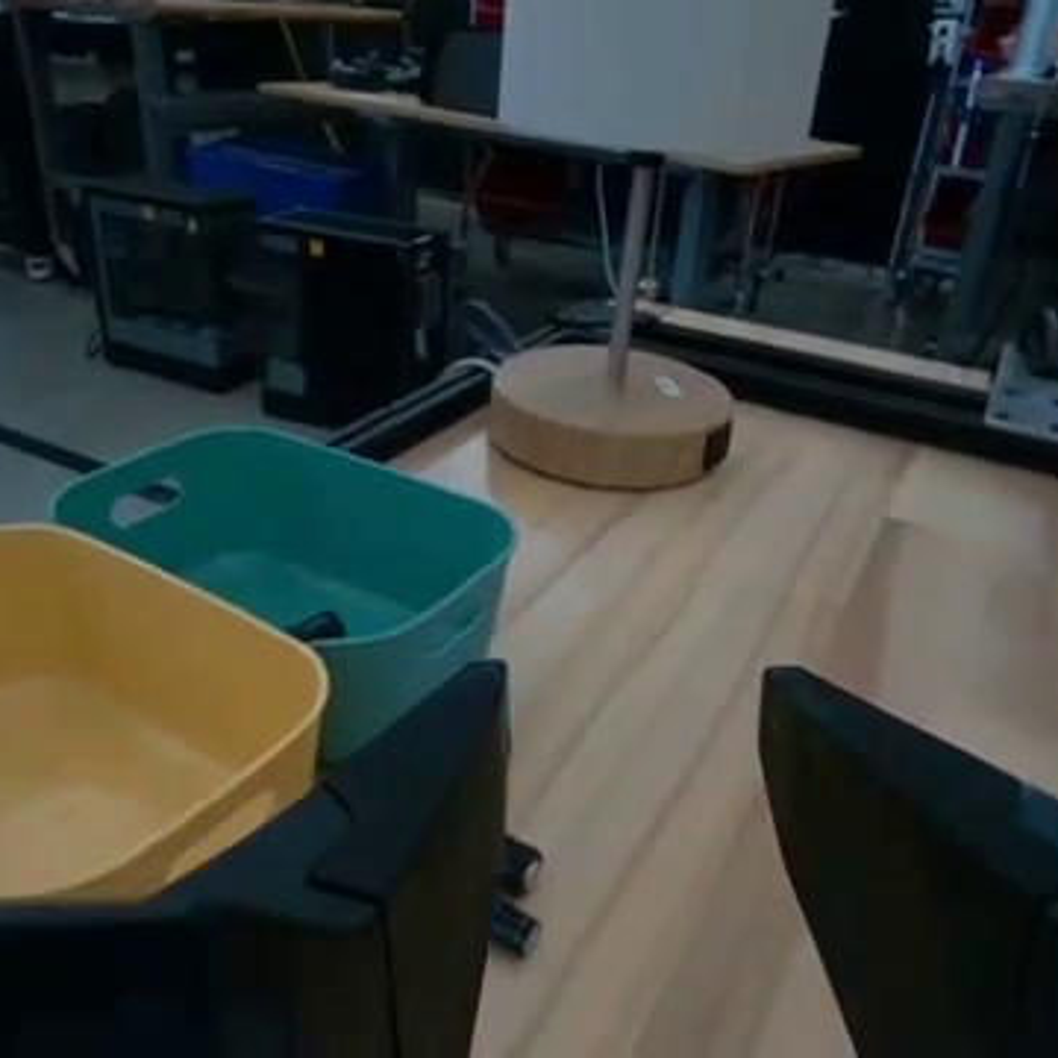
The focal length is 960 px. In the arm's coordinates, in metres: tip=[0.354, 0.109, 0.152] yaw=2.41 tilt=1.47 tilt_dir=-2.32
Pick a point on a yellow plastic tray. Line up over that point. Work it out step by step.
Yellow plastic tray: pixel (24, 721)
Going straight down, the gripper lands: below the image
Error right in the image ≈ -0.170 m
Error up in the image ≈ 0.168 m
Image right, in the arm's axes = (cos(yaw), sin(yaw)) = (cos(2.41), sin(2.41)) = (-0.744, 0.668)
Image up, in the arm's axes = (-sin(yaw), cos(yaw)) = (-0.668, -0.744)
Move = error right · image right + error up · image up = -0.170 · (-0.744, 0.668) + 0.168 · (-0.668, -0.744) = (0.014, -0.239) m
Target = tip + move = (0.354, 0.109) + (0.014, -0.239) = (0.368, -0.130) m
Length of the move = √(0.014² + (-0.239)²) = 0.239 m
Lined up before the move (within 0.02 m)? 0.239 ≥ 0.02, so no
